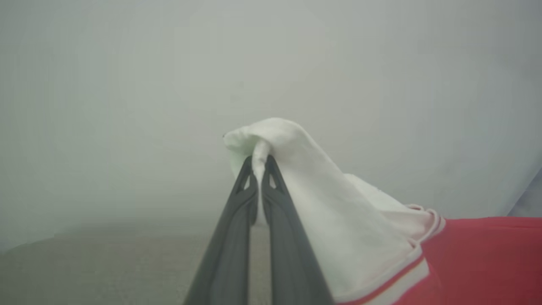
[INFO] viewer distance to the spot at [480, 43] (centimeters): 51
[INFO] est. distance the spot at [154, 167] to the spot at [427, 76] (centimeters): 74
[INFO] the spot at [211, 151] ↔ the spot at [39, 142] distance (centimeters): 41
